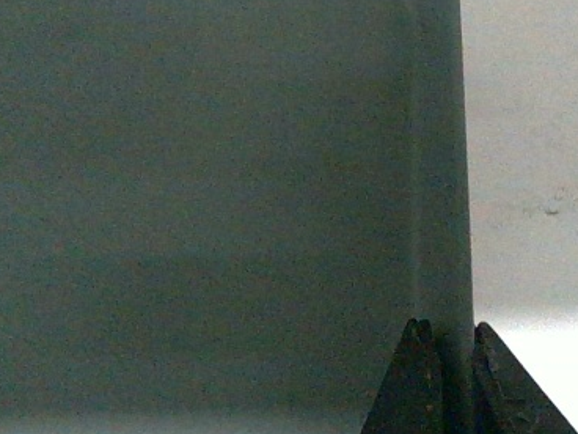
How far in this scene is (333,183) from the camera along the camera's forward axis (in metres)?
0.127

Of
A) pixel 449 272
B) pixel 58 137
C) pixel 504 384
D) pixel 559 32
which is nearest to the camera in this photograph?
pixel 504 384

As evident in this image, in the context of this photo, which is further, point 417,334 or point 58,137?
point 58,137

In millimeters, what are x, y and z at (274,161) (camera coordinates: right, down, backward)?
(-3, -12, -133)

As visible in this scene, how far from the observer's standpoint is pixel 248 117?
141mm

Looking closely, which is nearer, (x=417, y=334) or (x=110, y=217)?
(x=417, y=334)

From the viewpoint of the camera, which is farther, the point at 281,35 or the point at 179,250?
the point at 281,35

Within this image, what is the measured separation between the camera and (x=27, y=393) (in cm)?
11.6

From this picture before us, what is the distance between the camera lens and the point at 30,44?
164mm

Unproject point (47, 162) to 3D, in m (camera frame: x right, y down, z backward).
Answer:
(-0.051, -0.012, -0.144)

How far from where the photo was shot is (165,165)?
0.138 meters

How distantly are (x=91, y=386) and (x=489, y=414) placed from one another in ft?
0.230

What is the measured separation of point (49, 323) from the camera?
4.83 inches

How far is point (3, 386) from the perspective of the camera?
0.386 ft

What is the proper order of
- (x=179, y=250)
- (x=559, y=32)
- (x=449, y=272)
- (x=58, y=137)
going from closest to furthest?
1. (x=449, y=272)
2. (x=179, y=250)
3. (x=58, y=137)
4. (x=559, y=32)

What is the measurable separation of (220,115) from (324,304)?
0.052m

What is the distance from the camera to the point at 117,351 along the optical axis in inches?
4.61

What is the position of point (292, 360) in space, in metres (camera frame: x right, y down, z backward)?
(0.001, 0.025, -0.110)

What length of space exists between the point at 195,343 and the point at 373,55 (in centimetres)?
7.4

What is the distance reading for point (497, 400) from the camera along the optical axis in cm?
7.6

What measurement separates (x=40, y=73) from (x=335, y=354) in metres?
0.102

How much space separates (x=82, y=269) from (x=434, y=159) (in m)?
0.071

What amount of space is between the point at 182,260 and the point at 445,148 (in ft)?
0.181
